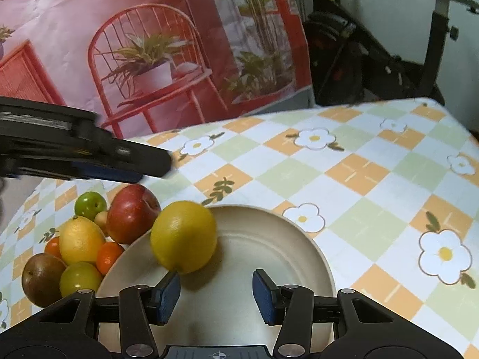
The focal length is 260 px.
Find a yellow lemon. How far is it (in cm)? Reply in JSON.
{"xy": [183, 236], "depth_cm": 19.7}
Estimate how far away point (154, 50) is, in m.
0.748
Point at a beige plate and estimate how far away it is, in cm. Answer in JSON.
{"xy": [280, 249], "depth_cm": 20.1}
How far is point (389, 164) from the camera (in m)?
0.238
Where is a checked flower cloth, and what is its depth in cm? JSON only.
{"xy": [383, 187], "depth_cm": 22.0}
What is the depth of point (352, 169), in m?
0.252
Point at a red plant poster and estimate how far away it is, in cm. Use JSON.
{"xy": [145, 59], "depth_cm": 75.4}
